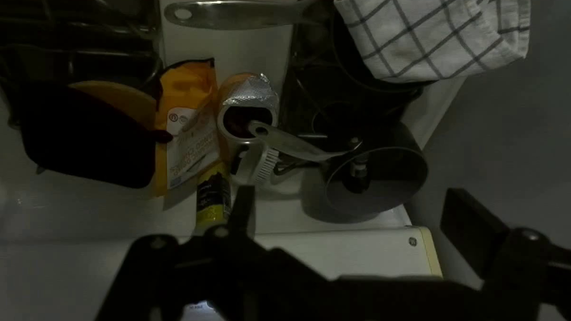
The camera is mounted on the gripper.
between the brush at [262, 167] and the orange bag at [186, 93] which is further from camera the brush
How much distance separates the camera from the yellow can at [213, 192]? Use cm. roughly 56.6 cm
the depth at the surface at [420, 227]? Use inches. roughly 27.1 in
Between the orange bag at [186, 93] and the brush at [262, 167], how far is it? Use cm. roughly 18.8 cm
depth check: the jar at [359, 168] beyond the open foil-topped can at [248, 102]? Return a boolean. true
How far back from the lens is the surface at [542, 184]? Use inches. roughly 18.5 in
